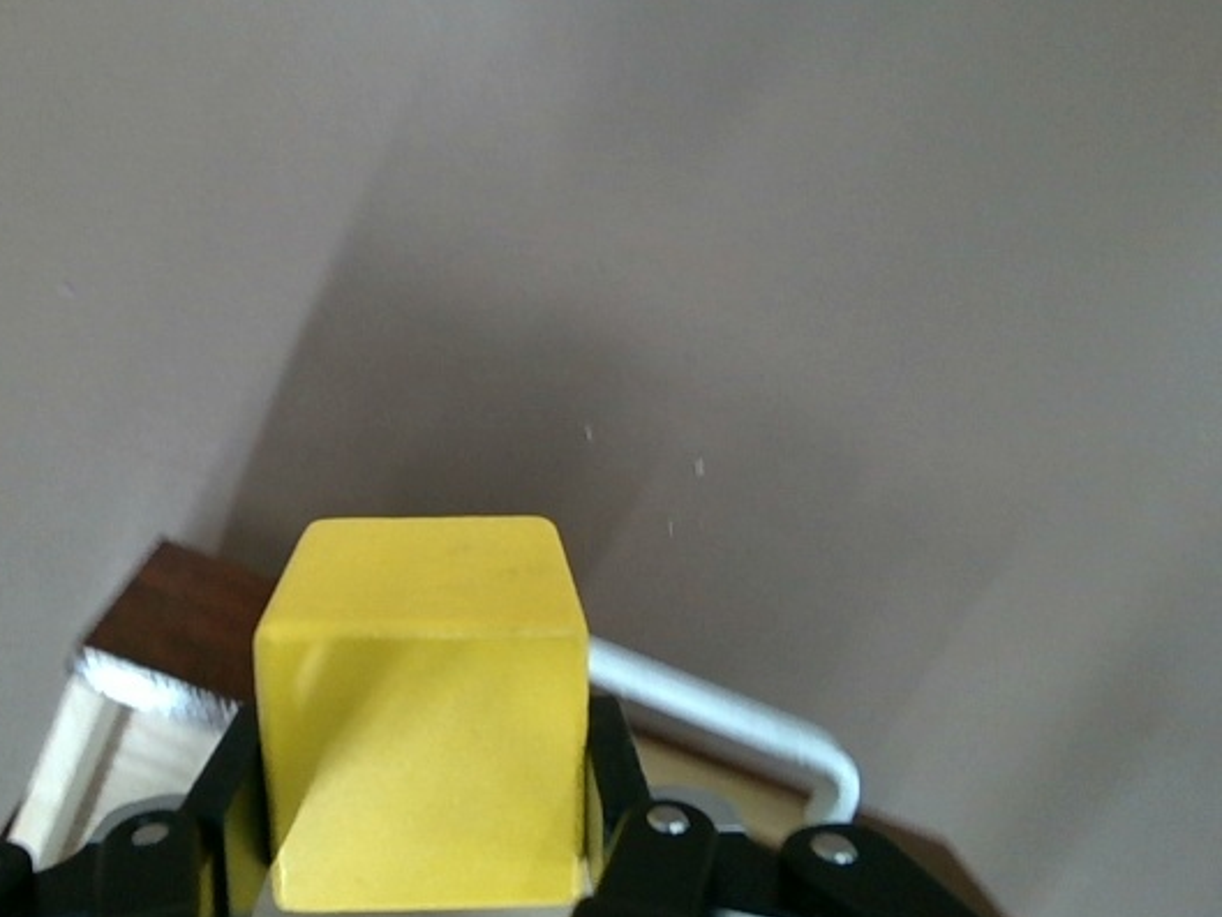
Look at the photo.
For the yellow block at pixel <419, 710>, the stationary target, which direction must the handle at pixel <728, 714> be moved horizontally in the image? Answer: left
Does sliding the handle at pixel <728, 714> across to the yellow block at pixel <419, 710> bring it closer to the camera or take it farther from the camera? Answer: closer
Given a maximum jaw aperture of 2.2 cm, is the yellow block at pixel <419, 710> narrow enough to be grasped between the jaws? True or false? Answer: false
